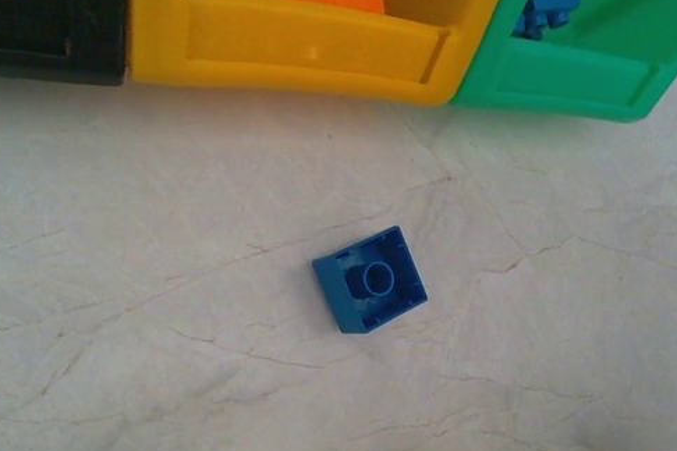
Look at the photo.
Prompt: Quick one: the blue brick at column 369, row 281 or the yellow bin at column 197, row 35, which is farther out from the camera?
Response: The blue brick.

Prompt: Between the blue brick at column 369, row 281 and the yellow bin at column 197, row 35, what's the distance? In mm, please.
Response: 104 millimetres.

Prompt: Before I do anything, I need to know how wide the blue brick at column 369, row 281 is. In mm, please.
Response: 36 millimetres.

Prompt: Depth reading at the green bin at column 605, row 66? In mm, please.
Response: 237 millimetres.

